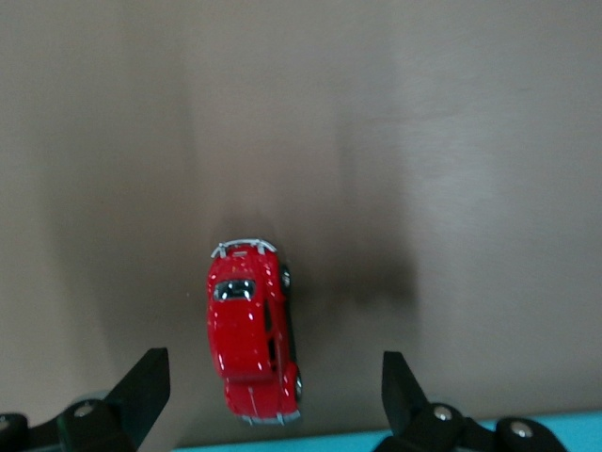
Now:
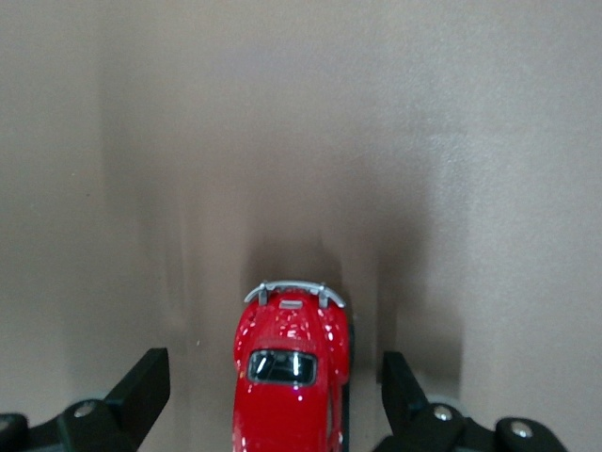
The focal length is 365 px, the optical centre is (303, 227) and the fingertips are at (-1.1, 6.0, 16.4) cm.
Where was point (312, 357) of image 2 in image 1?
[253, 282]
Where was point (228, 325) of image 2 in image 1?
[205, 278]
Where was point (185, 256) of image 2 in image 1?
[174, 231]
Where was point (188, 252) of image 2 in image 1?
[176, 228]
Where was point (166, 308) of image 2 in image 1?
[163, 272]
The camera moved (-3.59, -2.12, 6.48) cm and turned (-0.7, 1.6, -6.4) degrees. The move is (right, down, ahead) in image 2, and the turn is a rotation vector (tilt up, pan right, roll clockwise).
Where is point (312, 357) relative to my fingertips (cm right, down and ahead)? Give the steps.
Same point in image 1: (253, 282)
Lens distortion: small
Without the rotation = (253, 282) rotated by (0.7, -1.6, 6.4) degrees = (237, 271)
Shift in y = 271 − 357 = -86 px
Pixels from centre = 271 − 227 = 44 px
Depth = (focal length × move down − pixels from centre × move ahead) / shift = (365 × (-2.12) − 44 × 6.48) / (-86) = (-773.8 − 285.12) / (-86) = -1058.92 / (-86) = 12.3 cm
Right of the camera = (x − centre x) × depth / focal length = (312 − 303) × 12.3 / 365 = 0.3 cm
Down from the camera = (y − centre y) × depth / focal length = (357 − 227) × 12.3 / 365 = 4.4 cm
Offset = (right, down, depth) − fingertips = (0.3, 4.4, 12.3) − (-1.1, 6.0, 16.4) = (1.4, -1.6, -4.1) cm
Between the fingers? no
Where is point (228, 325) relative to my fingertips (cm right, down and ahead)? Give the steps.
Same point in image 1: (205, 278)
Lens distortion: small
Without the rotation = (205, 278) rotated by (0.7, -1.6, 6.4) degrees = (189, 262)
Shift in y = 262 − 325 = -63 px
Pixels from centre = 262 − 227 = 35 px
Depth = (focal length × move down − pixels from centre × move ahead) / shift = (365 × (-2.12) − 35 × 6.48) / (-63) = (-773.8 − 226.8) / (-63) = -1000.6 / (-63) = 15.9 cm
Right of the camera = (x − centre x) × depth / focal length = (228 − 303) × 15.9 / 365 = -3.3 cm
Down from the camera = (y − centre y) × depth / focal length = (325 − 227) × 15.9 / 365 = 4.3 cm
Offset = (right, down, depth) − fingertips = (-3.3, 4.3, 15.9) − (-1.1, 6.0, 16.4) = (-2.2, -1.7, -0.5) cm
Between the fingers? maybe
